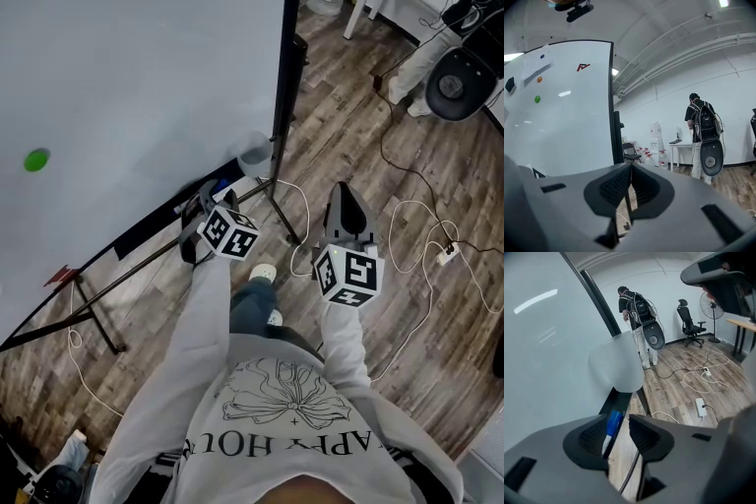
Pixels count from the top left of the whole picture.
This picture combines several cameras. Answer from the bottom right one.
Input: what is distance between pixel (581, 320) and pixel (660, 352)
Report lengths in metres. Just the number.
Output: 2.212
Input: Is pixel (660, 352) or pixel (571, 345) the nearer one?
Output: pixel (571, 345)
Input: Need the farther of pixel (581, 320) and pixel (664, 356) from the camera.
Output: pixel (664, 356)
